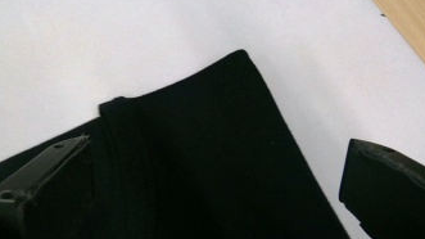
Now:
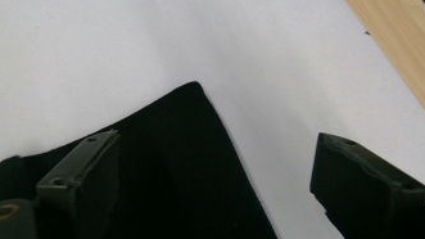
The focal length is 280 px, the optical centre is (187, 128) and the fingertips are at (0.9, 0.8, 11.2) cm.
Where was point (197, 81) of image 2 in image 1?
[243, 49]
